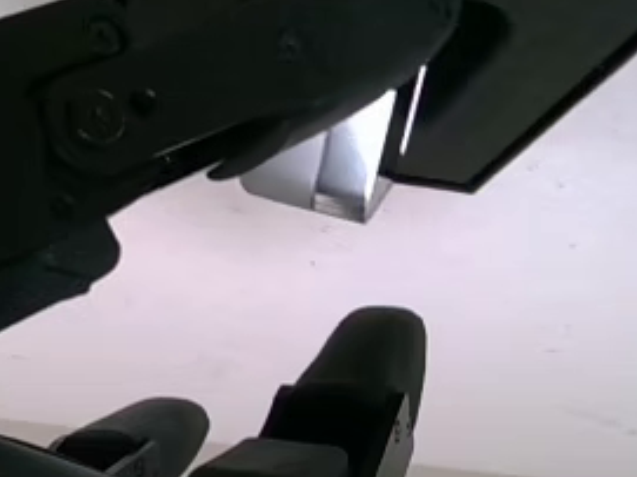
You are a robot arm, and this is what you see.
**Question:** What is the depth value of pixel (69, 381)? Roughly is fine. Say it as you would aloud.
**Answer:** fifty-four centimetres

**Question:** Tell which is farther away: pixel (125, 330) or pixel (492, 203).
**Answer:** pixel (125, 330)

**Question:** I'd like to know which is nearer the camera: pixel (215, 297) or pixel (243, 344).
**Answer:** pixel (215, 297)

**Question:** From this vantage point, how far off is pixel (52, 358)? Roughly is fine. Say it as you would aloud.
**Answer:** forty-nine centimetres

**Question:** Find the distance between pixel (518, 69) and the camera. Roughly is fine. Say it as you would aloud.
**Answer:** eighteen centimetres

